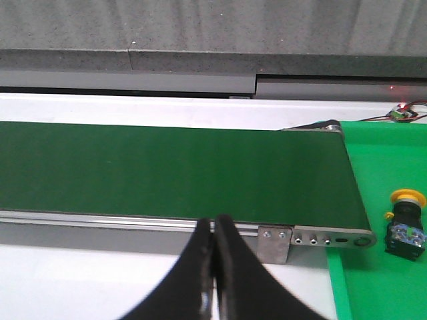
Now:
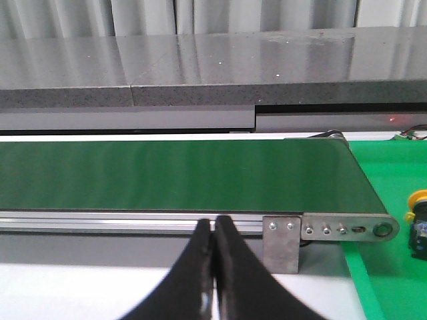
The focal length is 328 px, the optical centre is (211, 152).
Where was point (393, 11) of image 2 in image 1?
out of view
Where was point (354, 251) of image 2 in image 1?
[335, 252]
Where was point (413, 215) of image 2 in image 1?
[393, 214]
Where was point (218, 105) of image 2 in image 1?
[219, 72]
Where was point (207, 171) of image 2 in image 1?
[209, 169]
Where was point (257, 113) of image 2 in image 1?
[258, 78]
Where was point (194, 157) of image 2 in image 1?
[196, 150]
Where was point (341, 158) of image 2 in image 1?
[335, 157]
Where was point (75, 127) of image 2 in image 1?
[72, 87]
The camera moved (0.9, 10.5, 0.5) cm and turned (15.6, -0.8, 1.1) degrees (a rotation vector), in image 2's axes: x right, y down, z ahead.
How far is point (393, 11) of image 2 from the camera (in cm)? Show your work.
Match in image 1: out of view, so can't triangulate
Depth by eye ~ 100.9 cm
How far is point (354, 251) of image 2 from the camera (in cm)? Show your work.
Match in image 1: (335, 252)
Lens distortion: small
Without the rotation = (335, 252) rotated by (-15.6, 0.8, -1.1) degrees = (360, 359)
Parallax in y = 359 - 251 = 108 px
Pixels from centre = 359 - 152 = 207 px
Depth = (focal length * move down - pixels from centre * move ahead) / parallax = (328 * 10.5 - 207 * 0.5) / 108 = (3444 - 103.5) / 108 = 3340.5 / 108 = 30.9 cm
